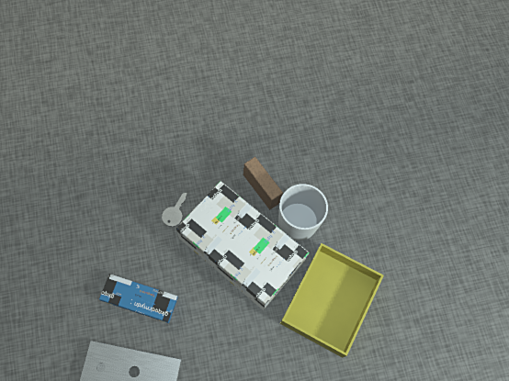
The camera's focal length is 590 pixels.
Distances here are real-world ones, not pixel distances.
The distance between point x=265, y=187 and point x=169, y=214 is 132 mm.
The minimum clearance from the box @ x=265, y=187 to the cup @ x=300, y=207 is 6 mm.
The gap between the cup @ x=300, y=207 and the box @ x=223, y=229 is 8 mm.
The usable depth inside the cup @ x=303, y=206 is 57 mm.
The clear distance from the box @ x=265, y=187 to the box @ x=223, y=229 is 24 mm.
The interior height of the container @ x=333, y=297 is 24 mm.
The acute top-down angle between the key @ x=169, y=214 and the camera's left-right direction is 82 degrees.
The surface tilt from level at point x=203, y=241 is 1 degree.
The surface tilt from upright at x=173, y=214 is 90 degrees.
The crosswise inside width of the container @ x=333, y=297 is 80 mm.
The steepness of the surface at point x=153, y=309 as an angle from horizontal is 0 degrees.
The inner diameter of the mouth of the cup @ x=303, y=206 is 55 mm.
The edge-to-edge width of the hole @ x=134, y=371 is 13 mm.
